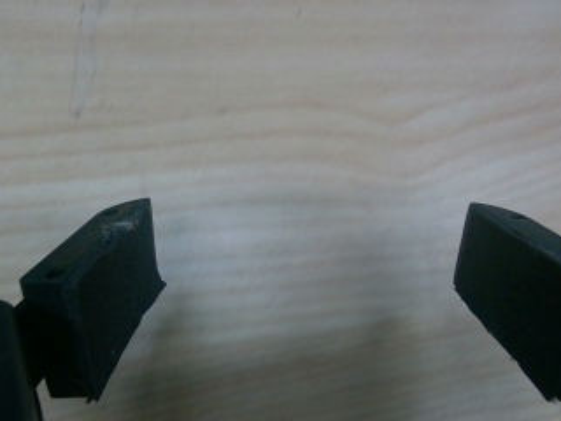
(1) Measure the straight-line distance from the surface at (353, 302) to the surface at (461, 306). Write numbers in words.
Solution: thirty-five millimetres
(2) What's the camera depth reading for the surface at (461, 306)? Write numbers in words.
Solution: one hundred twenty-two millimetres
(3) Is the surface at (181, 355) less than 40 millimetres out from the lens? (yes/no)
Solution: no
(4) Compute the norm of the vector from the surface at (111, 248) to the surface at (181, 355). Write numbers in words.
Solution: forty-nine millimetres
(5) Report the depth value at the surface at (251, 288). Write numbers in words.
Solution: one hundred twenty millimetres
